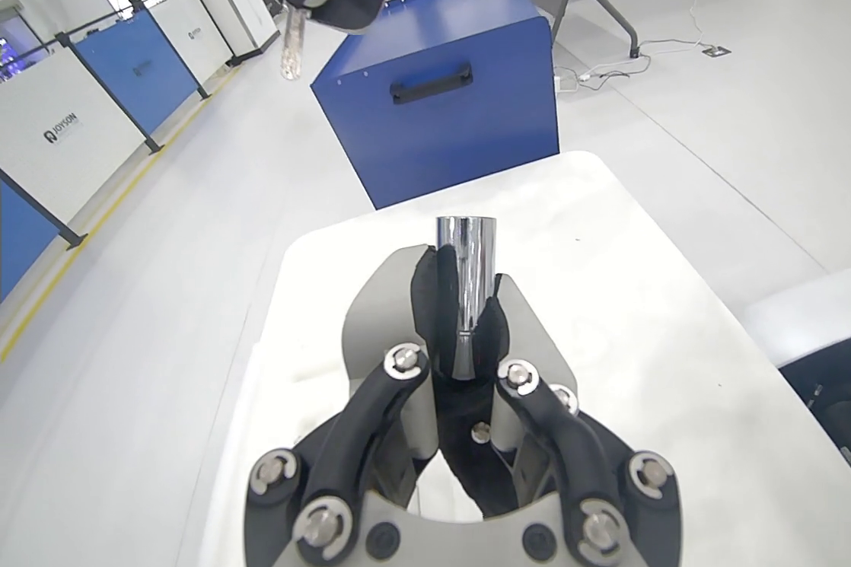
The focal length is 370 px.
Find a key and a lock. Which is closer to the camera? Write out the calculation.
Key: at (294, 43), depth ≈ 14.0 cm
Lock: at (466, 264), depth ≈ 11.1 cm
Comparison: 11.1 < 14.0
Closer: lock
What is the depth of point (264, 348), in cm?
49.7
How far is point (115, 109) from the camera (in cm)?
318.4
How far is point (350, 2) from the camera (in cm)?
15.0
